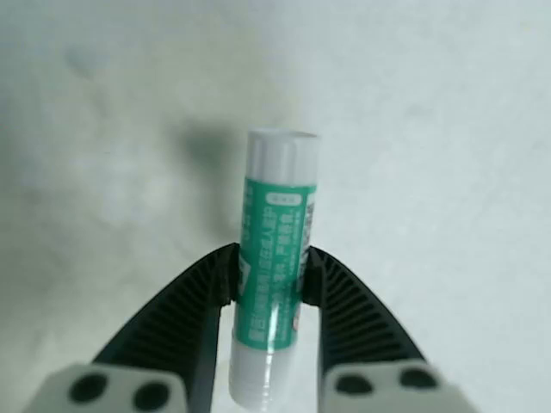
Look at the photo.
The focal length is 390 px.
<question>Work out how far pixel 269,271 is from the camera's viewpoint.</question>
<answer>Approximately 12.3 centimetres.</answer>
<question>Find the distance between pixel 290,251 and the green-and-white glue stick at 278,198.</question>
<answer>Approximately 1.8 centimetres.</answer>
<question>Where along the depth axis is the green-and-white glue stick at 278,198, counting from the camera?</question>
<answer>Approximately 11.8 centimetres.</answer>
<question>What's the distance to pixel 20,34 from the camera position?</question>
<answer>Approximately 13.4 centimetres.</answer>
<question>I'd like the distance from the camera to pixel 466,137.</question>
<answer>Approximately 15.9 centimetres.</answer>
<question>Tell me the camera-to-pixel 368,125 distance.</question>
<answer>Approximately 15.4 centimetres.</answer>
